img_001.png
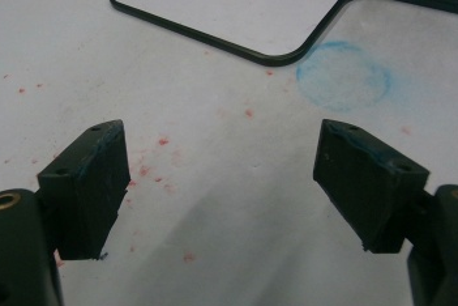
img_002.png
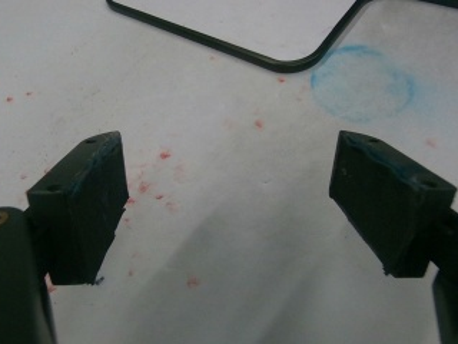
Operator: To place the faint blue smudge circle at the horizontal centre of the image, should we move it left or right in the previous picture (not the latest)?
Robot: Left
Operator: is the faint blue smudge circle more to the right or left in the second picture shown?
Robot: Right
